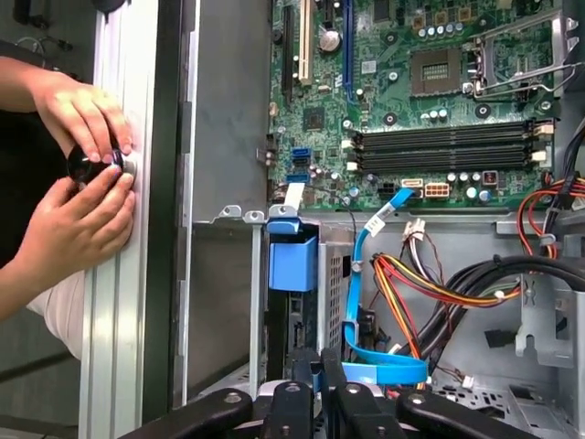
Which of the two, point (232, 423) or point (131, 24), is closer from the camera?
point (232, 423)

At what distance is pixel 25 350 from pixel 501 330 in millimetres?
1730

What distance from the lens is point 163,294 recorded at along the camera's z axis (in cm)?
21.2

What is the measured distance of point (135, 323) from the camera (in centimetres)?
43.8

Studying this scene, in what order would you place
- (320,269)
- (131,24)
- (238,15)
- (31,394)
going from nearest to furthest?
1. (320,269)
2. (238,15)
3. (131,24)
4. (31,394)

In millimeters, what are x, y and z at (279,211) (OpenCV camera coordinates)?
(-7, -7, 204)

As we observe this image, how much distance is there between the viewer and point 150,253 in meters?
0.217

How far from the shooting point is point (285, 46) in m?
0.356

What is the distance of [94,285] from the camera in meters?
0.467

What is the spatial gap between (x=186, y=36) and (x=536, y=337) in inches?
11.77

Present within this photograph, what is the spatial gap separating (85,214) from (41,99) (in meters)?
0.141

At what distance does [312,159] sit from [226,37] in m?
0.129

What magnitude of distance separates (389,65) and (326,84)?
60mm

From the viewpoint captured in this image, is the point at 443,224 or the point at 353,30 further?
the point at 353,30

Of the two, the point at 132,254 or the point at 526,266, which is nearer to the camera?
the point at 526,266

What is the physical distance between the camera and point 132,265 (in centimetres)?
44.5

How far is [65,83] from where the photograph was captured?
0.415m

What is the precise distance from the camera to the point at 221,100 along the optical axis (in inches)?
11.54

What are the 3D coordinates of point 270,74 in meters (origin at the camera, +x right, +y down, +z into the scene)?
(-0.023, -0.155, 0.374)

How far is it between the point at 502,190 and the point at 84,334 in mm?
506

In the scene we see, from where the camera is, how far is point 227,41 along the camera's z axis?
30.1 cm

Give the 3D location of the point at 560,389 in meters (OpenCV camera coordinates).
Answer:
(0.202, 0.124, 0.269)

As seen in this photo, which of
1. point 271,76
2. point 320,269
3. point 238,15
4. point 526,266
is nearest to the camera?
point 320,269
